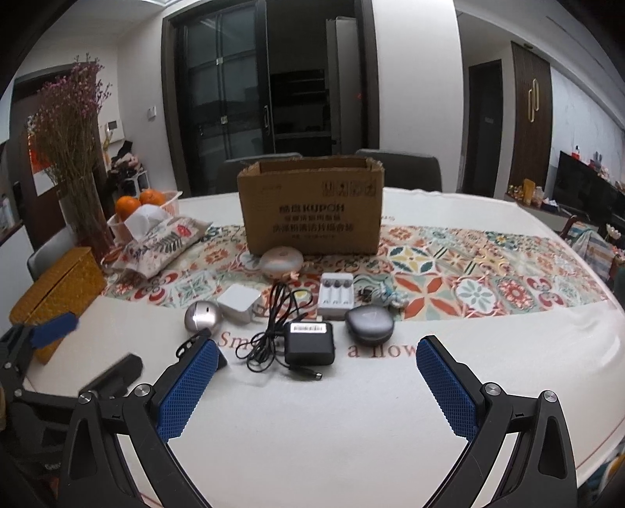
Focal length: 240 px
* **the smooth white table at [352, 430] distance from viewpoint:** 184 millimeters.
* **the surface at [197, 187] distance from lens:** 1776 millimeters.
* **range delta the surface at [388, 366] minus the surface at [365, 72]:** -925 millimeters.
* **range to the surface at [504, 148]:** 1904 millimeters.
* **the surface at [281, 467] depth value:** 156 millimeters.
